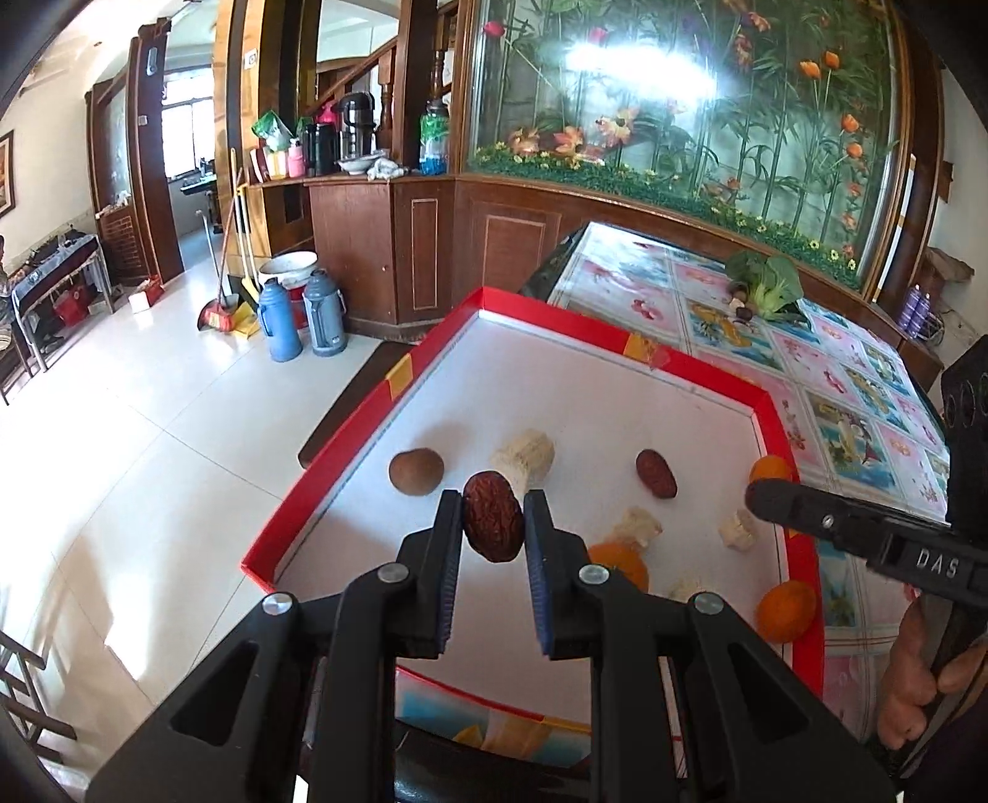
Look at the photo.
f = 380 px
Between the brown round fruit @ x=417, y=472 and the red-rimmed white tray, the nearer to the camera turns out to be the brown round fruit.
The brown round fruit @ x=417, y=472 is approximately 1.0 inches in width.
